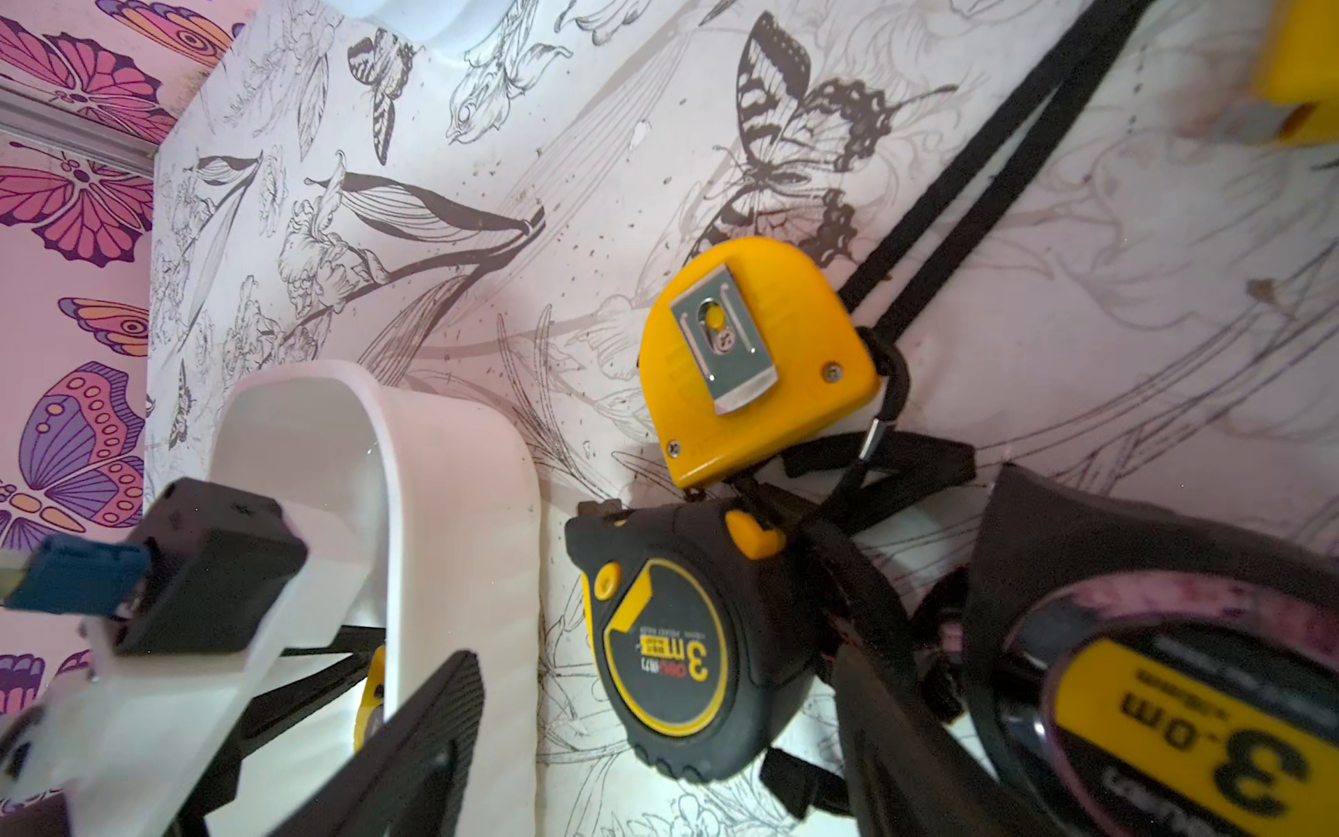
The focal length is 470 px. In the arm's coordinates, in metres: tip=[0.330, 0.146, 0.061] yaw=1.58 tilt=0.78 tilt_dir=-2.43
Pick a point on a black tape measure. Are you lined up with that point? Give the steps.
Black tape measure: pixel (699, 617)
Where the gripper would land if lowered straight down: (703, 648)
Gap right in the picture ≈ -0.001 m
Gap up in the picture ≈ 0.007 m
Picture right, in the arm's axes = (cos(yaw), sin(yaw)) = (cos(1.58), sin(1.58)) = (-0.009, 1.000)
Picture up, in the arm's axes = (-sin(yaw), cos(yaw)) = (-1.000, -0.009)
Move = gap right · picture right + gap up · picture up = -0.001 · (-0.009, 1.000) + 0.007 · (-1.000, -0.009) = (-0.007, -0.001) m
New position = tip + move = (0.330, 0.146) + (-0.007, -0.001) = (0.323, 0.145) m
Length of the move = √((-0.007)² + (-0.001)²) = 0.007 m
Lined up (within 0.02 m)? 0.007 < 0.02, so yes
